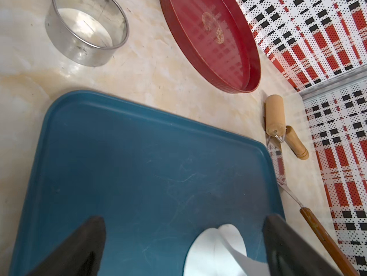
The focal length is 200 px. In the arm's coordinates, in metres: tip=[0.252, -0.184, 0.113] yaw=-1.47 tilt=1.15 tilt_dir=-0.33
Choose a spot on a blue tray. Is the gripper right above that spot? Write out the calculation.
Blue tray: pixel (142, 154)
Going straight down, the gripper lands at: (101, 228)
Offset right in the picture: about 0.030 m
Offset up in the picture: about 0.063 m
Picture right, in the arm's axes = (cos(yaw), sin(yaw)) = (cos(-1.47), sin(-1.47)) = (0.101, -0.995)
Picture up, in the arm's axes = (-sin(yaw), cos(yaw)) = (0.995, 0.101)
Move = offset right * picture right + offset up * picture up = 0.030 * (0.101, -0.995) + 0.063 * (0.995, 0.101) = (0.066, -0.023) m
Goal = tip + move = (0.252, -0.184) + (0.066, -0.023) = (0.318, -0.207) m
Length of the move = sqrt(0.066^2 + (-0.023)^2) = 0.070 m
Lined up (within 0.02 m)? 0.070 >= 0.02, so no
